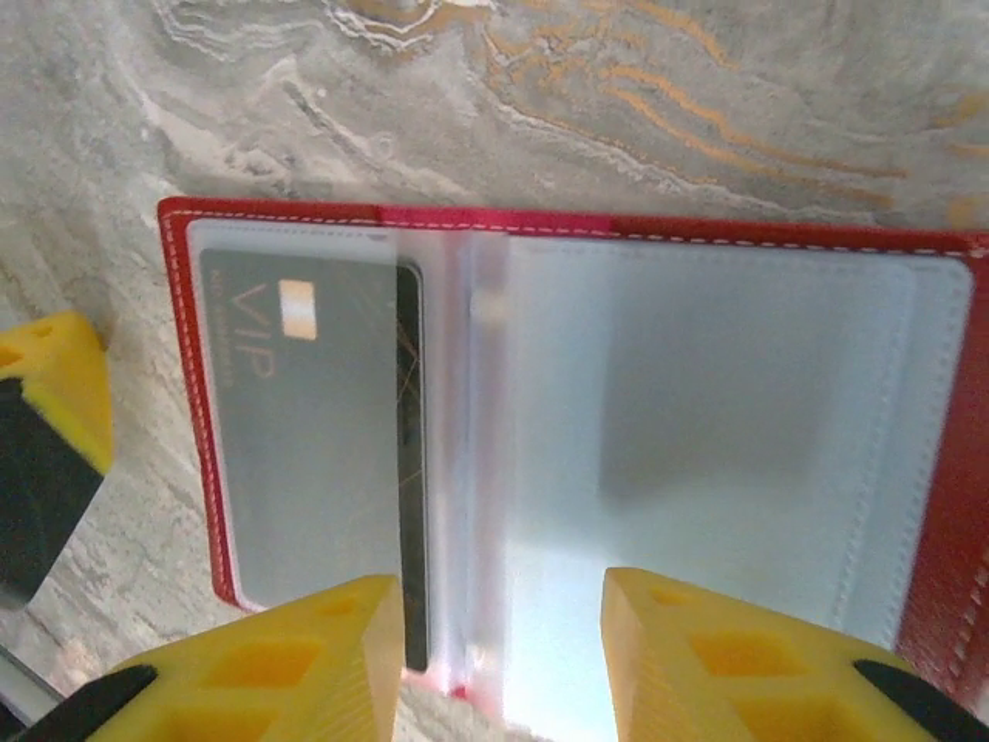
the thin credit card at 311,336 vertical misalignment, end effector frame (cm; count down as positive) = -3
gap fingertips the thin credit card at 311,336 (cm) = 6
